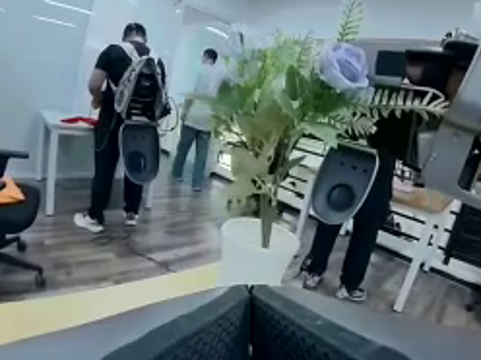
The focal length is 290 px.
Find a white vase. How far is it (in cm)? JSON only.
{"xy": [243, 260], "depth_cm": 27.2}
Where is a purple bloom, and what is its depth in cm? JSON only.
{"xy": [344, 64], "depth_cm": 21.4}
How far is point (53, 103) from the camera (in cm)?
296.1
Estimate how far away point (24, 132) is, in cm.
278.6
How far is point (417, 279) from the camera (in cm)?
231.7
